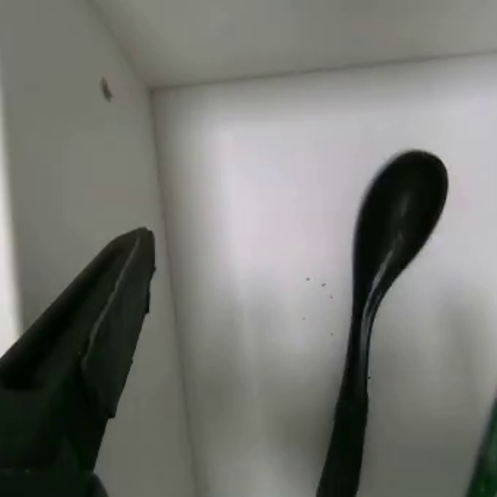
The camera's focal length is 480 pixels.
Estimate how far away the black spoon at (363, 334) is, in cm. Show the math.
Real size ≈ 16.6 cm
Endpoints: (320, 478), (419, 150)
Apparent size = √((419 − 320)² + (478 − 150)²) = 343 px
Depth = focal length × real size ÷ apparent size = 480 × 16.6 ÷ 343 = 23.2 cm
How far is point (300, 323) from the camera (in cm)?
23.3
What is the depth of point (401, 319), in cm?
23.5
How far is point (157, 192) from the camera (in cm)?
23.2
